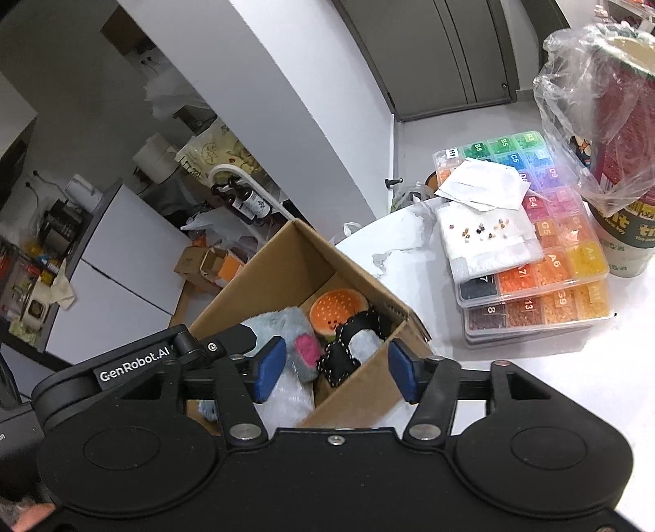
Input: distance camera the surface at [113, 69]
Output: 119.6 centimeters
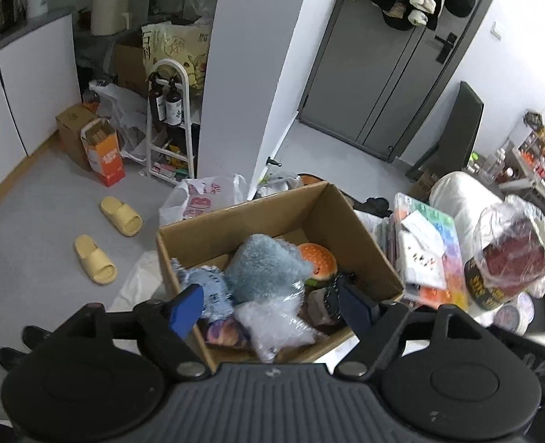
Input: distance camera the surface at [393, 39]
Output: 120.0 centimeters
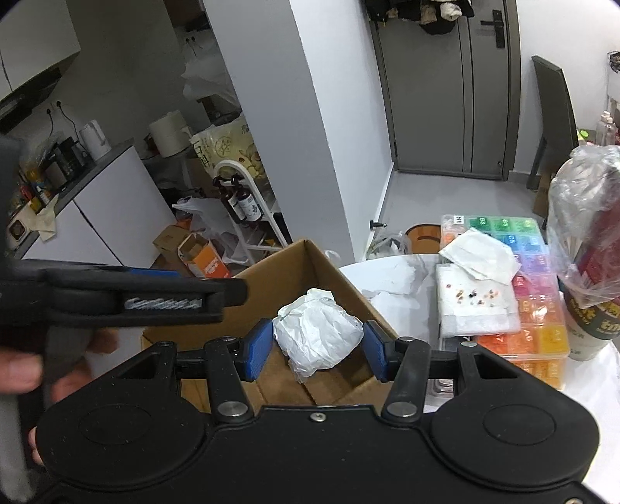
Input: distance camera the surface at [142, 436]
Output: 4.1 centimeters
